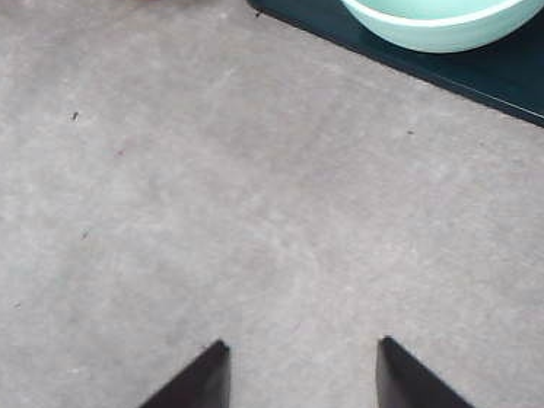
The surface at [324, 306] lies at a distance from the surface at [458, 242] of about 7cm.
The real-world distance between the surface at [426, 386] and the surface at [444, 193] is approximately 21cm.
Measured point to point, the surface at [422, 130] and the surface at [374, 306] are 9cm apart.
